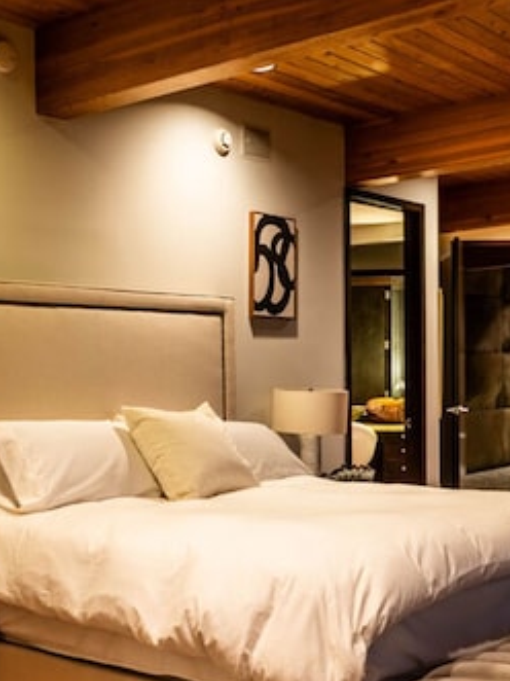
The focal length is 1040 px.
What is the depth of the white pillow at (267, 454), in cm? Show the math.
Edges: (224, 421), (311, 472)
True size: about 44.0 cm
Size in the image = sqrt((311 - 224)^2 + (472 - 421)^2) = 101 px
Distance from the camera = focal length * true size / size in the image = 1040 * 44.0 / 101 = 453.1 cm
